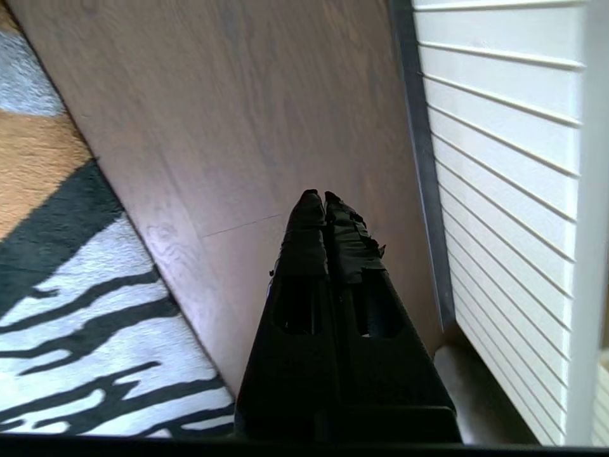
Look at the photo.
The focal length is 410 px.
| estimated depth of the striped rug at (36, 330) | 641 mm |
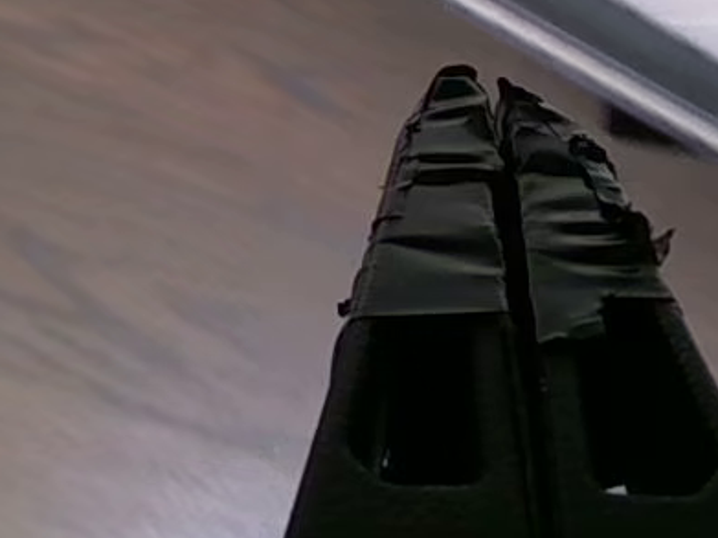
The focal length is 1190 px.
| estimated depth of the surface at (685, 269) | 669 mm |
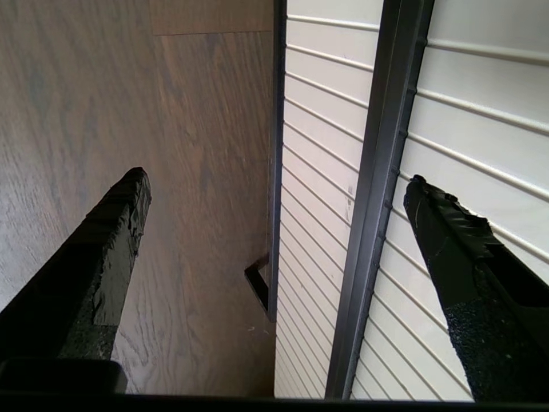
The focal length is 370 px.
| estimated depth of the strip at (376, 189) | 197 mm |
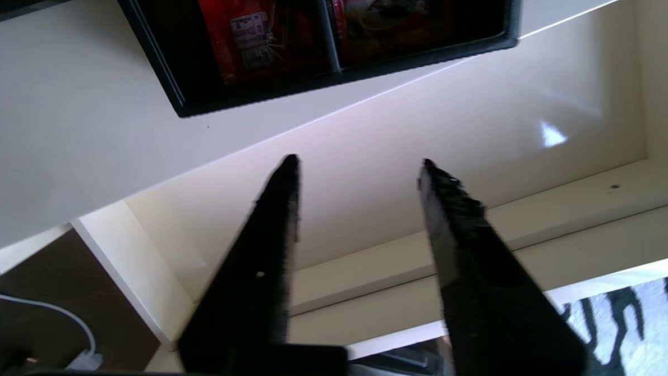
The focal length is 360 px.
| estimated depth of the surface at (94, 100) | 226 mm |
